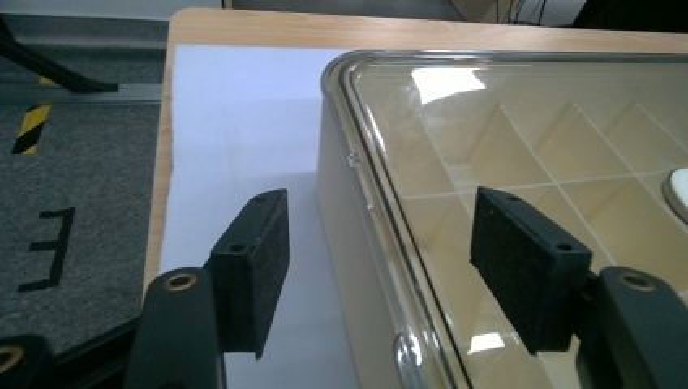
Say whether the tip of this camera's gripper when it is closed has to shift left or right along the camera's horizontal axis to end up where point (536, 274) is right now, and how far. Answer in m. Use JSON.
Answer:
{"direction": "right", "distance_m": 0.031}

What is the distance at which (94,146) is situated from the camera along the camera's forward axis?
0.956 meters

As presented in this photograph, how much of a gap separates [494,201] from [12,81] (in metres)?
1.419

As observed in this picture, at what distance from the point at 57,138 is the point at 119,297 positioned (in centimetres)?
52.0

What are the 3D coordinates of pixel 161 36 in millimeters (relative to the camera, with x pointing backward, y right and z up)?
(-1234, -647, 560)

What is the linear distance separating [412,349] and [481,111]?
0.165m

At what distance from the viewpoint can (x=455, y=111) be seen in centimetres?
20.5

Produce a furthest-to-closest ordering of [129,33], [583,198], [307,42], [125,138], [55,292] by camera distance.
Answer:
[129,33] > [125,138] > [55,292] > [307,42] > [583,198]

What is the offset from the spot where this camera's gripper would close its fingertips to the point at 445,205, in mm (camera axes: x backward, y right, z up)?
(-53, 38, 3)

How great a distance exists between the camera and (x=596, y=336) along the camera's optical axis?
6.4 centimetres

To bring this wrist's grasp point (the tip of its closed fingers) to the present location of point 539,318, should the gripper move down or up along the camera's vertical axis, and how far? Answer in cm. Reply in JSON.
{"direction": "down", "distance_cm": 1.8}

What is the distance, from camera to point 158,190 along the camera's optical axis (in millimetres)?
212

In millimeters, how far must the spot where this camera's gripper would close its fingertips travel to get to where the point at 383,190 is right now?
10

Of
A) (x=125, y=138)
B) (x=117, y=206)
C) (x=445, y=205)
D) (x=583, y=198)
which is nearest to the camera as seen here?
(x=445, y=205)

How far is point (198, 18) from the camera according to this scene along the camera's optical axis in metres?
0.334

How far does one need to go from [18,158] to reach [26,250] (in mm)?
285

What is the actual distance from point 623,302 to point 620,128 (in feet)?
0.819

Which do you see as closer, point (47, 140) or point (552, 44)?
point (552, 44)

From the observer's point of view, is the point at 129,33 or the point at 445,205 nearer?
the point at 445,205

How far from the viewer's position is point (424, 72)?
0.182m

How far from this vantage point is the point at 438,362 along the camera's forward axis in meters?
0.085

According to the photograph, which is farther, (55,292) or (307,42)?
(55,292)

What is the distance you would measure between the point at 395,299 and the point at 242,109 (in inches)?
7.61

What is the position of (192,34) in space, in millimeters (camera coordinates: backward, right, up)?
(-316, -138, 145)

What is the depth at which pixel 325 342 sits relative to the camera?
16.3cm

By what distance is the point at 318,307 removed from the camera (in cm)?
17.2

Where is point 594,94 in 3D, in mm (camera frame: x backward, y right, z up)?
(-229, 164, 66)
